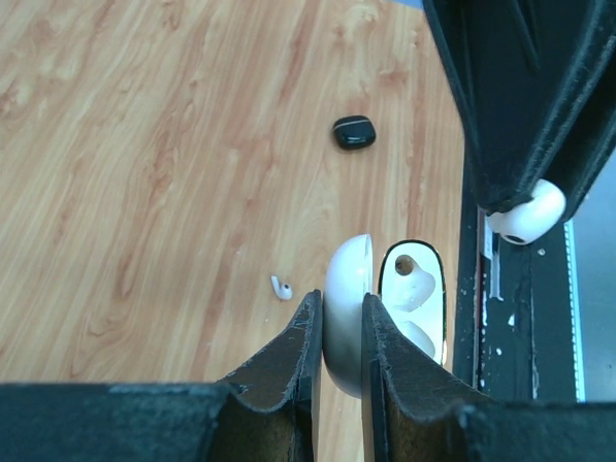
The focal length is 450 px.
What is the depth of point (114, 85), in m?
0.541
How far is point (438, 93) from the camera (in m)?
0.650
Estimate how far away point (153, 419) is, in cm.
3.2
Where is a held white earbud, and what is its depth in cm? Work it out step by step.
Position in the image: (526, 216)
Opposite edges: (501, 236), (561, 192)
Size in pixels = √((561 - 501)² + (236 - 192)²) = 74 px
Real size ≈ 1.9 cm
Depth = focal length · real size / size in pixels = 450 · 1.9 / 74 = 11.6 cm
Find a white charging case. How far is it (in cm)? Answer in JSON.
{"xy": [404, 310], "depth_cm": 14.9}
